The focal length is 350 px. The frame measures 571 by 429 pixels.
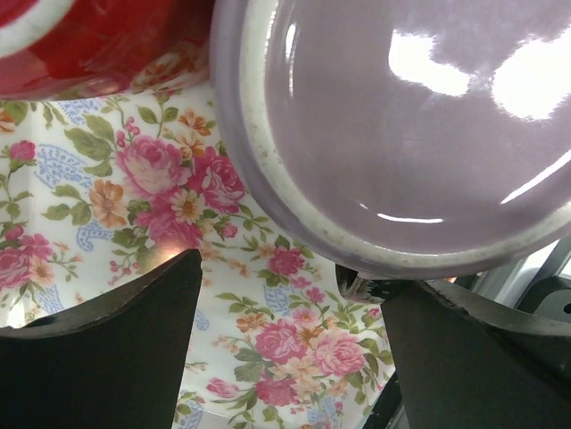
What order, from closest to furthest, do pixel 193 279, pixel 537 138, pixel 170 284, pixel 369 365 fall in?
pixel 537 138, pixel 170 284, pixel 193 279, pixel 369 365

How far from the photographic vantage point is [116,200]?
16.5 centimetres

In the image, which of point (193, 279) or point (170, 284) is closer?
point (170, 284)

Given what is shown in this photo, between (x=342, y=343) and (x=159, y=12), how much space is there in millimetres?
175

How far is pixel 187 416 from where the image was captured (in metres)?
0.223

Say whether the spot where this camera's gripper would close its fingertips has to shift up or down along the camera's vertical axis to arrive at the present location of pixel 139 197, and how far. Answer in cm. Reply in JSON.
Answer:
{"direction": "up", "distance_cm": 2.6}

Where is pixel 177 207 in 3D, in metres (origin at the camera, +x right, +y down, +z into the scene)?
(-0.053, -0.004, 0.164)

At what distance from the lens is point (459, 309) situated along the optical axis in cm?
8.0

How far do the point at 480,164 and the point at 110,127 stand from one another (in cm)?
14.6

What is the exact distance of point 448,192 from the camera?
0.208 feet

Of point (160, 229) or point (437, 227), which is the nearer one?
point (437, 227)

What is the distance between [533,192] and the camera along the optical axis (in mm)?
62

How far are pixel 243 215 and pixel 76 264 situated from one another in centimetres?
9.7

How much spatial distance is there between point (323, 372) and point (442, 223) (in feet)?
0.537

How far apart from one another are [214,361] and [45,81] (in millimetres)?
177

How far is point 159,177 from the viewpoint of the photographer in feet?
0.520

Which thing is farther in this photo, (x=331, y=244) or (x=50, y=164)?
(x=50, y=164)

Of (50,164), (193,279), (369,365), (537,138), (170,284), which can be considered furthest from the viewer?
(369,365)

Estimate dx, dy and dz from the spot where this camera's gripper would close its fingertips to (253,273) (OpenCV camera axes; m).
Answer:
(-0.017, 0.011, 0.027)

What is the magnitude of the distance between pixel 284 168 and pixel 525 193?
44 mm

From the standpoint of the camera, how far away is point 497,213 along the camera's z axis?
0.210ft

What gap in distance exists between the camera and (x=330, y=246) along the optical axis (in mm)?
69

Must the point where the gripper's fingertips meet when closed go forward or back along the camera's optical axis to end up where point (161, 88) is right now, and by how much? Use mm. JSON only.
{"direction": "back", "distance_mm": 33}

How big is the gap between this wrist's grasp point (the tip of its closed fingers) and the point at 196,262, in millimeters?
37

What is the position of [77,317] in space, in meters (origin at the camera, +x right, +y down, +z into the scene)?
(-0.047, 0.022, 0.077)

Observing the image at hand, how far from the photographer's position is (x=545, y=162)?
0.060 m

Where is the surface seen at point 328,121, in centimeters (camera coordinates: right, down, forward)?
(0.7, -1.6, 6.0)
